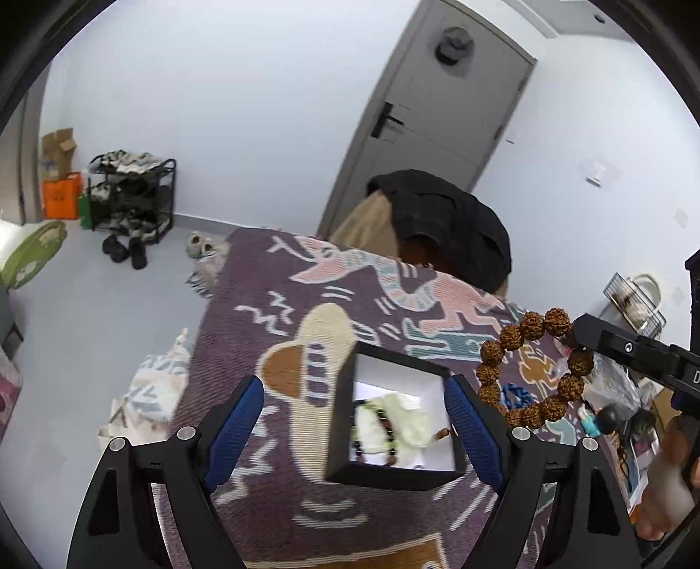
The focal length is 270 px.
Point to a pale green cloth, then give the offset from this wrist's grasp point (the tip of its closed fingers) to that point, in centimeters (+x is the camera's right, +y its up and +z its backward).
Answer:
(404,422), offset (5.0, -7.7, -10.5)

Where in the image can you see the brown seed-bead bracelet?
[531,373]

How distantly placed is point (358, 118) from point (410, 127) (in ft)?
1.030

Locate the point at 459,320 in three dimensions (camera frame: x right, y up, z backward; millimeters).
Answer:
(192, -29, -458)

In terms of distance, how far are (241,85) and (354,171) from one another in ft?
2.874

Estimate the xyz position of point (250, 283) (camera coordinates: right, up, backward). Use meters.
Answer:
(-0.130, 0.026, -0.325)

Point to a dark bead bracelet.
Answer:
(380, 432)

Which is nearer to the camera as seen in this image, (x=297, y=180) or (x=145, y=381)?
(x=145, y=381)

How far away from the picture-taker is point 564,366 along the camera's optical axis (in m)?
0.437

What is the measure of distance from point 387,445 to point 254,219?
1683 millimetres

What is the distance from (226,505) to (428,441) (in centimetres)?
19.2

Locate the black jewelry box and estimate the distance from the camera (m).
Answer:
[344,432], 0.181 m

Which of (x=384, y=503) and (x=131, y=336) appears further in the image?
(x=131, y=336)

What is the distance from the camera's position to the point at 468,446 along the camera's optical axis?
84mm

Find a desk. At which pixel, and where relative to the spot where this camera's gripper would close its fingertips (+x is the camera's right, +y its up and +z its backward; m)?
[279, 279], offset (-0.099, 0.068, -0.226)

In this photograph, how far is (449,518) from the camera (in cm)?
18.5

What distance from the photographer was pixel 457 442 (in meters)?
0.200

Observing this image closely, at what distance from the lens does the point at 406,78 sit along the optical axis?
1.102m

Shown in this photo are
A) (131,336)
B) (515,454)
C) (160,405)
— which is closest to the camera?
(515,454)

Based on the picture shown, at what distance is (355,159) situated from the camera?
1.434 metres

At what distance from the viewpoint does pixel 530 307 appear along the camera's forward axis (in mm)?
1093

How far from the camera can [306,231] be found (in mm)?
1734
